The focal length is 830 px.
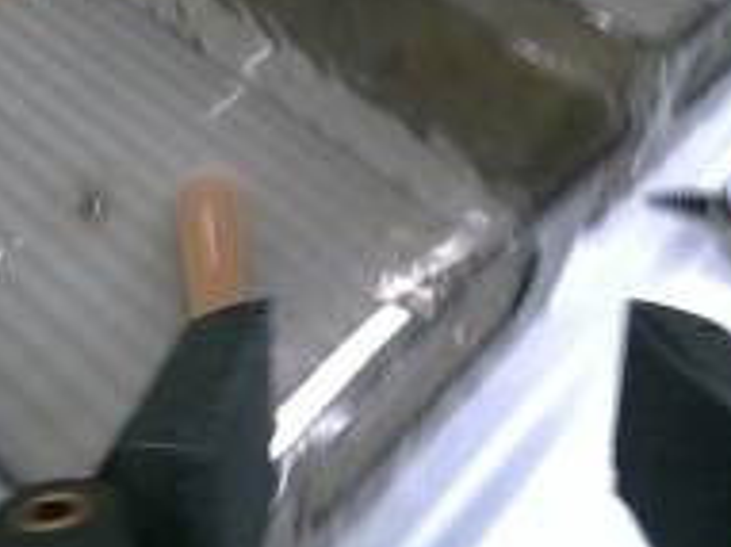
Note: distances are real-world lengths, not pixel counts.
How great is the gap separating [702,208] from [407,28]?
4.78 inches

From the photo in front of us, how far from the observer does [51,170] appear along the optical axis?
0.275 m

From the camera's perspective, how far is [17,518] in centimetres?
6.8

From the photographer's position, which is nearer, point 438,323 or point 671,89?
point 438,323

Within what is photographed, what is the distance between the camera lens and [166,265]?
0.842 feet

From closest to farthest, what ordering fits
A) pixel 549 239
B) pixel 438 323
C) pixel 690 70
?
1. pixel 438 323
2. pixel 549 239
3. pixel 690 70

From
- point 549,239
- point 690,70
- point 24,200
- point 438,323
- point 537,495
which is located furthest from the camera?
point 24,200

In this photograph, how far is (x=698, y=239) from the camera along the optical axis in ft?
0.904

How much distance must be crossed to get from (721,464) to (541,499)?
0.153 m

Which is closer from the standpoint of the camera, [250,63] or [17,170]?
[17,170]

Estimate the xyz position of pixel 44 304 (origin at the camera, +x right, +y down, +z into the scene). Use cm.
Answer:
(-9.5, 0.9, 24.6)

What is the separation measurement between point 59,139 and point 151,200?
42 millimetres

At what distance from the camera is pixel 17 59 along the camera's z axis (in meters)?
0.303

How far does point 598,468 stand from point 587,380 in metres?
0.028

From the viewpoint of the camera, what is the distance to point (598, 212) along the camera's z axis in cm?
27.5

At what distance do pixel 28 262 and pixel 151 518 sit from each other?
0.660ft

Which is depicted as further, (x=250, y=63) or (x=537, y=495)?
(x=250, y=63)

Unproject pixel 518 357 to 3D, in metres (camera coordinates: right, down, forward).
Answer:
(0.046, 0.025, 0.246)

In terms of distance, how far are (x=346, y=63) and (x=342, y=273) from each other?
0.065m

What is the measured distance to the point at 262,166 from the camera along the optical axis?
0.282 meters

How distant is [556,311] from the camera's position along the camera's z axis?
0.256 m

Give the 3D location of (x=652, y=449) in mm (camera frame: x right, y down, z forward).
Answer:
(31, 19, 90)

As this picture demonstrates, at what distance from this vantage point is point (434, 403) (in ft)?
0.700
